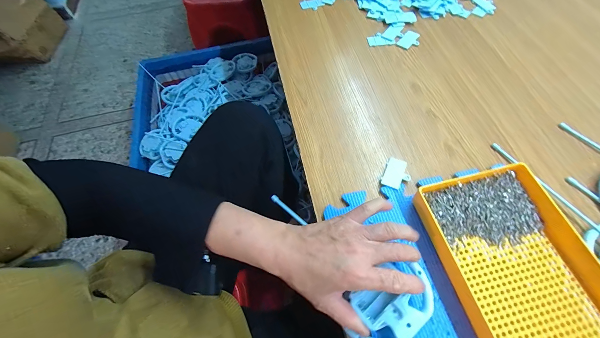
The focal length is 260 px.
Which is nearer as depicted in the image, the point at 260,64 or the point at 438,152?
the point at 438,152

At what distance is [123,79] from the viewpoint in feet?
5.38

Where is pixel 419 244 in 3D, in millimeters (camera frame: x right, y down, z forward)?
(151, 96, 322)

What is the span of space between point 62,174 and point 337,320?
12.16 inches

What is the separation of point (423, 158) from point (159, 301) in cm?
40.2

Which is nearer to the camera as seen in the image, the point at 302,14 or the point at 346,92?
the point at 346,92

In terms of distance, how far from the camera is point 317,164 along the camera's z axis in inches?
15.33

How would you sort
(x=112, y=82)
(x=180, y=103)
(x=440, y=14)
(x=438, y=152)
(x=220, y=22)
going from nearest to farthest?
(x=438, y=152), (x=440, y=14), (x=180, y=103), (x=220, y=22), (x=112, y=82)

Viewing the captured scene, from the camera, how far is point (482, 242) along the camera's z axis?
0.31 m

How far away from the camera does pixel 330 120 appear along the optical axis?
43.2 cm

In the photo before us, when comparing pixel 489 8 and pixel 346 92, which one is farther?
pixel 489 8

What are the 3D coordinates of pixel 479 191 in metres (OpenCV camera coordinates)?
(0.232, 0.029, 0.330)

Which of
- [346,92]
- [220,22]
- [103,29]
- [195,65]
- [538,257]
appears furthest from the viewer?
[103,29]

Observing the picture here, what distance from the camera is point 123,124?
1.45 m

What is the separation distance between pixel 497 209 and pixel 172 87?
3.401ft

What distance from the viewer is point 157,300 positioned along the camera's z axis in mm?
299

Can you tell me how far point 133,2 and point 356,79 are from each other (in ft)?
7.67

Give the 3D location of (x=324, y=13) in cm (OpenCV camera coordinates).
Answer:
(5.6, -34.9, 57.4)

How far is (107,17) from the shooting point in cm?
198.5

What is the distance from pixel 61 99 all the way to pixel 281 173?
6.502 ft

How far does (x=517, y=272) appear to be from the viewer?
29.4 centimetres

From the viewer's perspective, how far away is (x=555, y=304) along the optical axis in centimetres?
27.8

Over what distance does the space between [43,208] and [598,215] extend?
2.026 ft
